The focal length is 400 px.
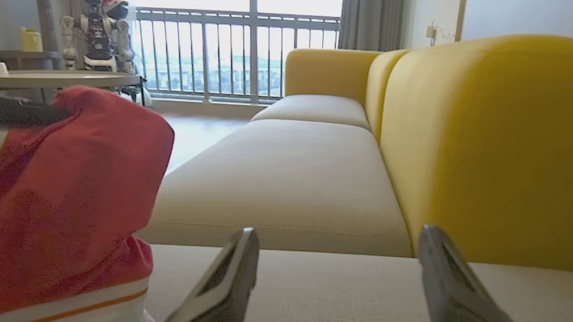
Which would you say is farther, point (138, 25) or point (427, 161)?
point (138, 25)

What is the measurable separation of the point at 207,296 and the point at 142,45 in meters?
4.70

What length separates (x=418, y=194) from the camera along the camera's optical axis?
0.75 metres

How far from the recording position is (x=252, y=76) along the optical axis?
4.28 meters

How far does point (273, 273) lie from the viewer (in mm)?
465

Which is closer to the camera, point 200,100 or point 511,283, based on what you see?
point 511,283

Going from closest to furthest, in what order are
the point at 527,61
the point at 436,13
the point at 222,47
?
1. the point at 527,61
2. the point at 436,13
3. the point at 222,47

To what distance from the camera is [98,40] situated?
3.04 meters

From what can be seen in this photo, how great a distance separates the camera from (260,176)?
92.3 centimetres

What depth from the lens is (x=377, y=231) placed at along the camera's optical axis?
0.73 meters

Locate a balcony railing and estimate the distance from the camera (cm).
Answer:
(252,19), 419.8 cm

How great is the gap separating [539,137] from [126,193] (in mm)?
576

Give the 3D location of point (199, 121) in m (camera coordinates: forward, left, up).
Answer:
(3.851, 0.780, 0.350)

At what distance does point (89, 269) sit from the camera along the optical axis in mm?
279

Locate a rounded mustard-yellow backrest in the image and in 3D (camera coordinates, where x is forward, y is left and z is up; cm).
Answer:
[509,140], at (59.3, -34.5, 3.4)

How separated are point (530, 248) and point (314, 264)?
0.39 meters

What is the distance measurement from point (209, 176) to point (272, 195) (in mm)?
185

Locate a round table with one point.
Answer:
(54, 80)

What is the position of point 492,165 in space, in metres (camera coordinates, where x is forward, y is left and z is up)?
(0.608, -0.327, -0.006)

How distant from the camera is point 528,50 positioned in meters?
0.58
